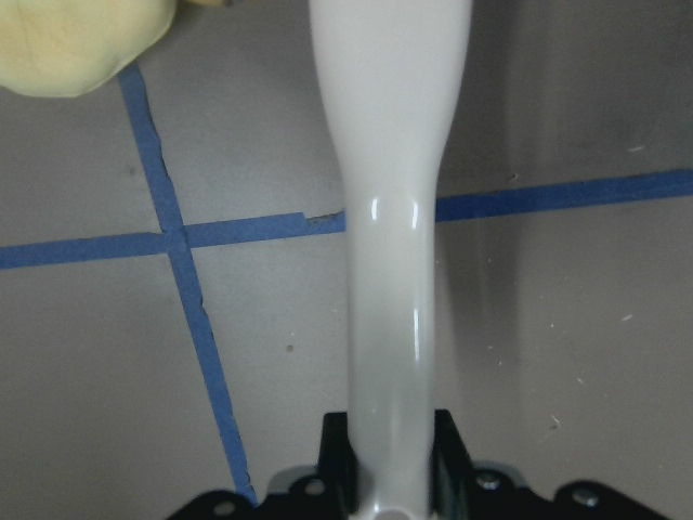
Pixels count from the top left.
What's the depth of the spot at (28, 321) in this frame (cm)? 22.7 centimeters or so.
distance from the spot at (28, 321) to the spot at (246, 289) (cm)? Just about 10.4 centimeters.
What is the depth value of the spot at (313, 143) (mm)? The camera is 187 millimeters from the spot at (313, 143).
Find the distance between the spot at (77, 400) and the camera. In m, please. I'd estimate 0.244 meters.
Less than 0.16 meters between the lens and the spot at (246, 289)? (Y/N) N
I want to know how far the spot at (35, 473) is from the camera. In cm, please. About 26.6 centimeters from the camera.
